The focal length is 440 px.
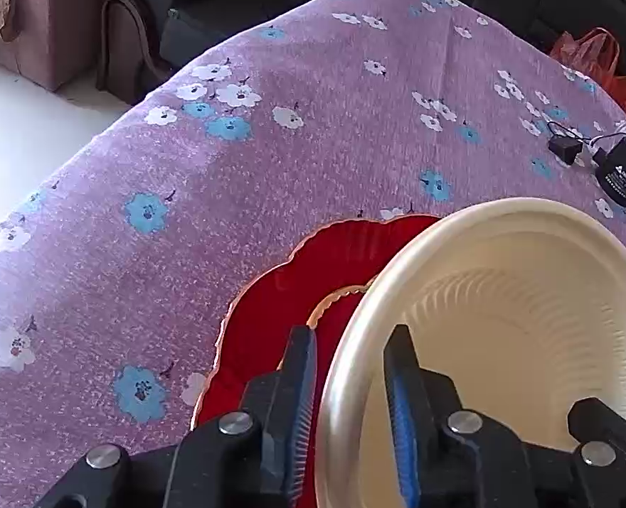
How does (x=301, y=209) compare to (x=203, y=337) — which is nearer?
(x=203, y=337)

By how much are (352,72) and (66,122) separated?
1165 mm

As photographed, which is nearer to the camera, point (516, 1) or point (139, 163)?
point (139, 163)

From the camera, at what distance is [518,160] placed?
13.65 inches

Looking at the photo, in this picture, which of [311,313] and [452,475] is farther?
[311,313]

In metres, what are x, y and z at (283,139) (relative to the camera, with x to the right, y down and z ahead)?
(-0.018, -0.067, 0.252)

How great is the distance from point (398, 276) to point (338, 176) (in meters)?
0.160

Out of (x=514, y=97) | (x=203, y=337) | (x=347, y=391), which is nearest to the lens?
(x=347, y=391)

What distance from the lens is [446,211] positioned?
0.902ft

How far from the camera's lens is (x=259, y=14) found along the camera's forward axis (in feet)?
3.341

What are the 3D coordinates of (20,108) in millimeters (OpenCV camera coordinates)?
(-940, -436, 1105)

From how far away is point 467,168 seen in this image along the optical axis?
1.012 ft

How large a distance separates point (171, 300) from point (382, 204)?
13.7 cm

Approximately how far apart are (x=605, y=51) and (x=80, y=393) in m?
1.237

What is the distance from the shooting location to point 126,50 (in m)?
1.110

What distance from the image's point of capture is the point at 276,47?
0.305m

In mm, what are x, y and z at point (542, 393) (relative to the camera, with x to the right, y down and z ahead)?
(86, 55, 144)

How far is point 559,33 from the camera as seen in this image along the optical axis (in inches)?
43.21

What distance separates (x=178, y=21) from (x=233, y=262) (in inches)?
39.56

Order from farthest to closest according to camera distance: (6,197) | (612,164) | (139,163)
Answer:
(6,197), (612,164), (139,163)

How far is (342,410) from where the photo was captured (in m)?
0.088

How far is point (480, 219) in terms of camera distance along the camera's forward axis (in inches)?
4.47

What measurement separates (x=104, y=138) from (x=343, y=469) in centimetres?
21.5
